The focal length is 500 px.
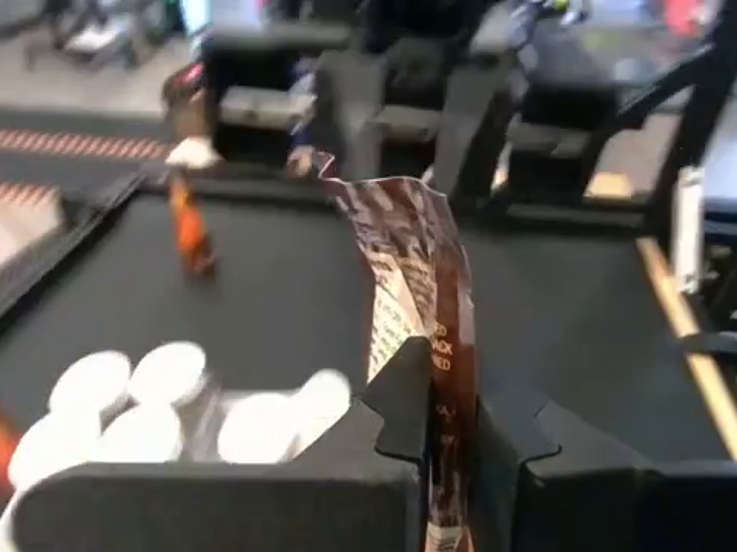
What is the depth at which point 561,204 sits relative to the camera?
2.246 ft

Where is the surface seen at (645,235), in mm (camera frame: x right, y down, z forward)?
(372, -55, 649)

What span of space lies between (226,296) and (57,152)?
108.34 inches

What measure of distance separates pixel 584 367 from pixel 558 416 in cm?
45.7

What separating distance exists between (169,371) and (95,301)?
28.1 centimetres

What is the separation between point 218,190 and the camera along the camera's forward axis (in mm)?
723

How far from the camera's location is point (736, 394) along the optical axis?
45.1cm

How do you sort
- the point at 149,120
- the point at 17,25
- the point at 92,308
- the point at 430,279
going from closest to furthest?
the point at 430,279
the point at 92,308
the point at 149,120
the point at 17,25

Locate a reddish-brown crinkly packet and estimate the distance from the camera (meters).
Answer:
(416,292), 0.106 meters

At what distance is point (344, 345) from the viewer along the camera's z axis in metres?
0.501

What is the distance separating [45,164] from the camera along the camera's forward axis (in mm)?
2637

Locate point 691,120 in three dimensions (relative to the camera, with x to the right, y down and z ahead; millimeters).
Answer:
(372, -179, 554)

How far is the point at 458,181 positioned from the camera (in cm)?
17.1

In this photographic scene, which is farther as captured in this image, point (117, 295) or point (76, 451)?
point (117, 295)

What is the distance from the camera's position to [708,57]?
1.684 ft

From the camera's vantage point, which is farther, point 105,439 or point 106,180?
point 106,180

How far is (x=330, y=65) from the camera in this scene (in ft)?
0.678
